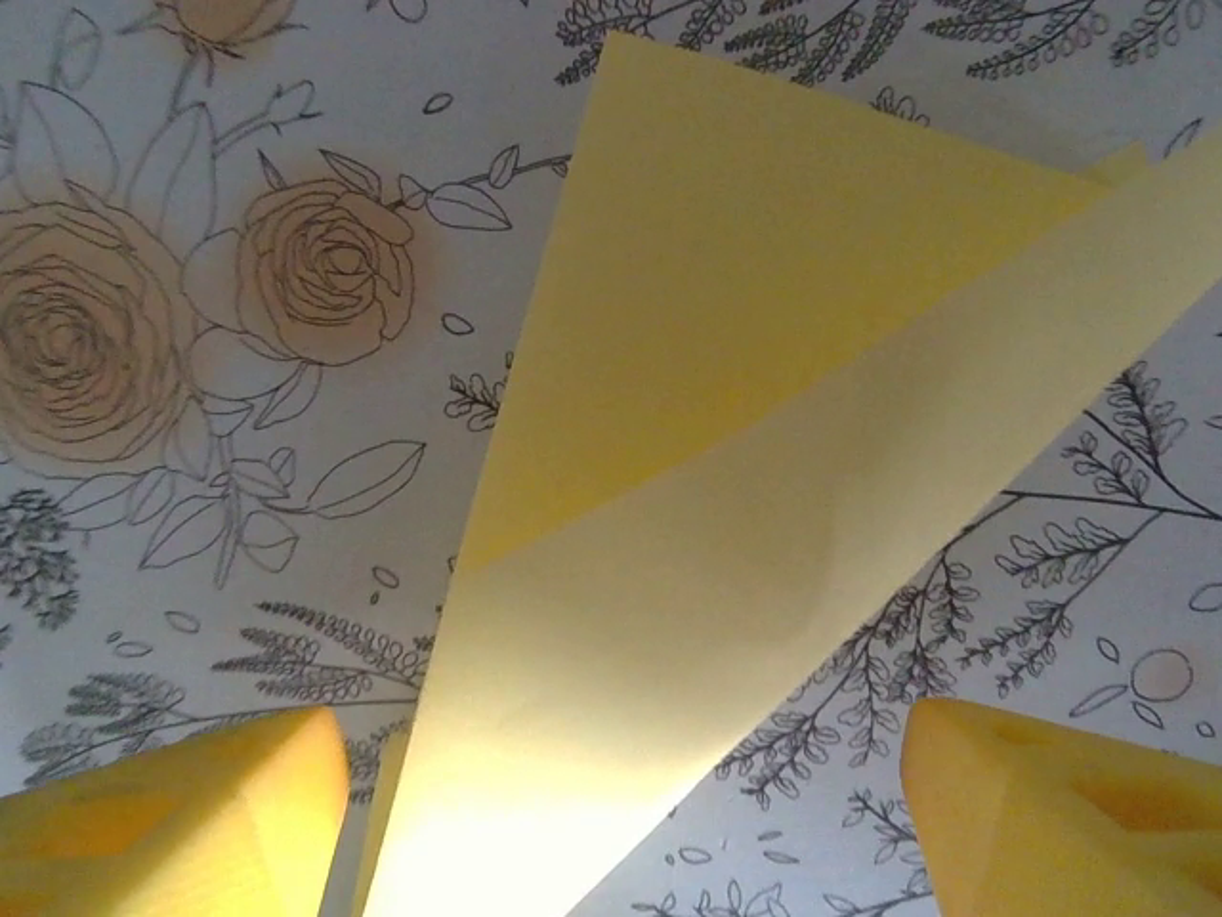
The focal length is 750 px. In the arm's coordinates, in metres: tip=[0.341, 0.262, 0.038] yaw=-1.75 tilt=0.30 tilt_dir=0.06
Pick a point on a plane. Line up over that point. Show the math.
Plane: pixel (766, 419)
Going straight down, the gripper lands at: (633, 676)
Gap right in the picture ~ 0.019 m
Gap up in the picture ~ 0.039 m
Picture right, in the arm's axes = (cos(yaw), sin(yaw)) = (cos(-1.75), sin(-1.75)) = (-0.178, -0.984)
Picture up, in the arm's axes = (-sin(yaw), cos(yaw)) = (0.984, -0.178)
Move = gap right * picture right + gap up * picture up = 0.019 * (-0.178, -0.984) + 0.039 * (0.984, -0.178) = (0.035, -0.026) m
New position = tip + move = (0.341, 0.262) + (0.035, -0.026) = (0.376, 0.236) m
Length of the move = sqrt(0.035**2 + (-0.026)**2) = 0.044 m
Lined up before the move (within 0.02 m)? 0.044 >= 0.02, so no
